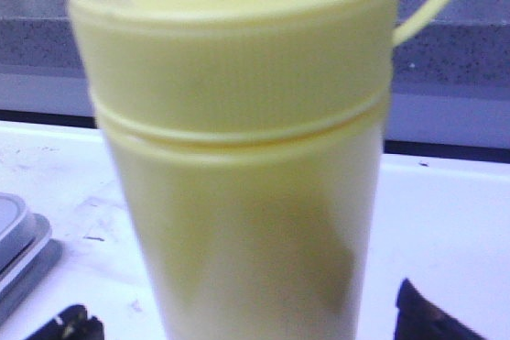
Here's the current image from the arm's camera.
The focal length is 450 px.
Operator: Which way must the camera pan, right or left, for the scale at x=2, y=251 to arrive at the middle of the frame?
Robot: left
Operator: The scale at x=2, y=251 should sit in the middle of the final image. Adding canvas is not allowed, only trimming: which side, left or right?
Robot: right
